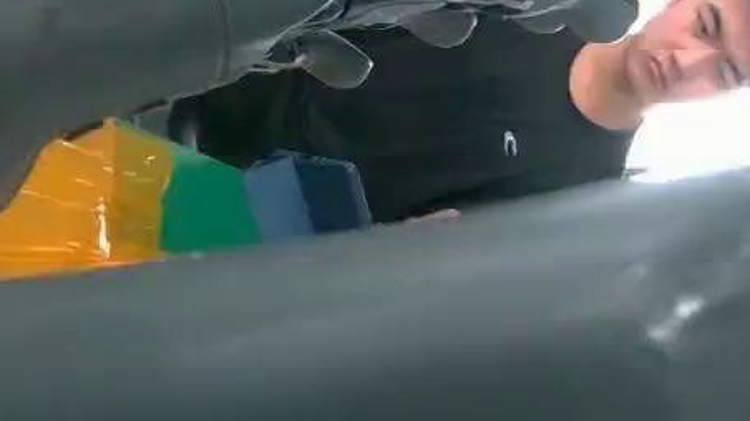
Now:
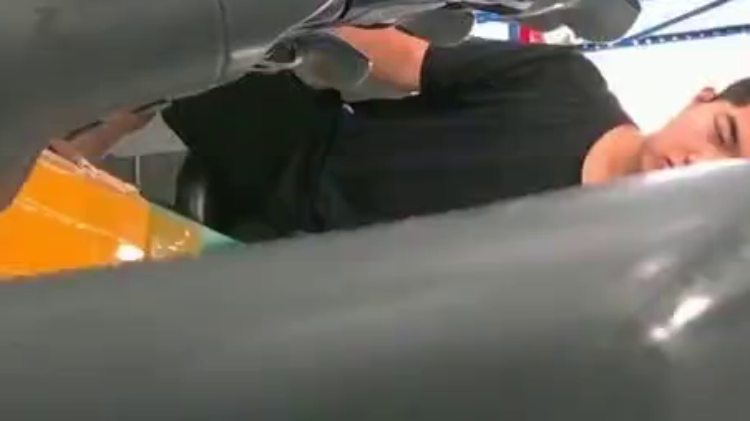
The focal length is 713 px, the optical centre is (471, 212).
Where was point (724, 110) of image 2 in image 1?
[706, 1]
